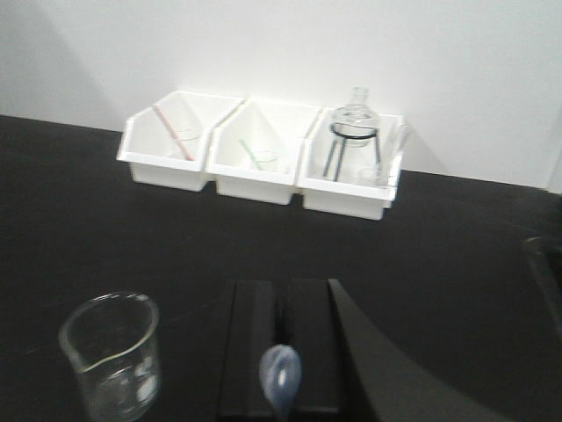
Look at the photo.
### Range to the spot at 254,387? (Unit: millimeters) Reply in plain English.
In this image, the depth of the spot at 254,387 is roughly 80 millimetres.

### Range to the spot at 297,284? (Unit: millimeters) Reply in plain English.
In this image, the depth of the spot at 297,284 is roughly 116 millimetres.

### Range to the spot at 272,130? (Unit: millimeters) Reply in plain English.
In this image, the depth of the spot at 272,130 is roughly 910 millimetres.

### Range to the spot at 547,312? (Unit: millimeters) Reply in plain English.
In this image, the depth of the spot at 547,312 is roughly 556 millimetres.

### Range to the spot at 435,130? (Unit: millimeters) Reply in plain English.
In this image, the depth of the spot at 435,130 is roughly 847 millimetres.

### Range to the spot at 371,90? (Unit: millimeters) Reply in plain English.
In this image, the depth of the spot at 371,90 is roughly 839 millimetres.

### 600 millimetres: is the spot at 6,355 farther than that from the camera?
No

